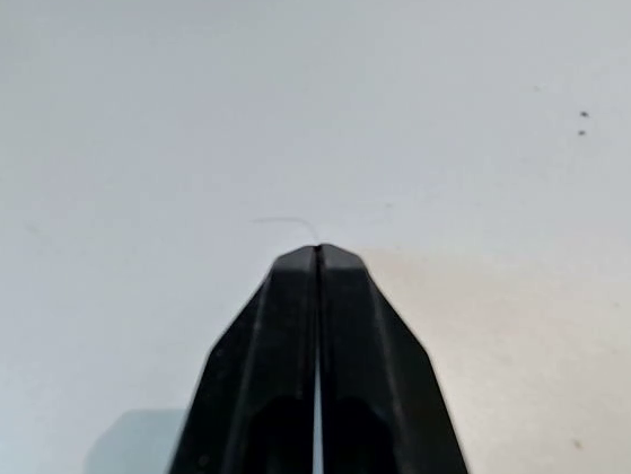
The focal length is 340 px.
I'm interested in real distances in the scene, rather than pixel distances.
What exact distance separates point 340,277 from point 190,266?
0.158ft

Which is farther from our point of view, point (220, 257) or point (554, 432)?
point (220, 257)

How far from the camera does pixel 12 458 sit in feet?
0.262

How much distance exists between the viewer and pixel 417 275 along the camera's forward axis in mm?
97

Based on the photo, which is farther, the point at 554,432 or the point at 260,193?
the point at 260,193

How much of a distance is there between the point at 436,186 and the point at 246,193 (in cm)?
6.2

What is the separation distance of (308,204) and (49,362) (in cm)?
8.6

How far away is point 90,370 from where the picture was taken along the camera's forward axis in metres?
0.089

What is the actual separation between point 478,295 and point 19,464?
124 mm

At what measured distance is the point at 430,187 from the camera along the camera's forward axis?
112mm

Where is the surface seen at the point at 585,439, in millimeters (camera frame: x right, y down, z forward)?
(61, 46, 77)

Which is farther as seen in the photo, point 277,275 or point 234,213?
point 234,213

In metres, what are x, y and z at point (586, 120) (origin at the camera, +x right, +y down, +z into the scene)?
(0.094, -0.041, 0.122)

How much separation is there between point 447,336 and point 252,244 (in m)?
0.060

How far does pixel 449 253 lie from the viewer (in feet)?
0.330

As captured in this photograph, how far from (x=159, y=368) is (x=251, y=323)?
37mm

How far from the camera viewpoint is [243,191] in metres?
0.114

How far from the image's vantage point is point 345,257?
0.091m

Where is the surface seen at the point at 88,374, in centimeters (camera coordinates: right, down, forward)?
(-6.0, 3.6, 8.9)

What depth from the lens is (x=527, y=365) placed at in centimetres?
8.6

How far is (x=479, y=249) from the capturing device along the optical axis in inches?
3.97
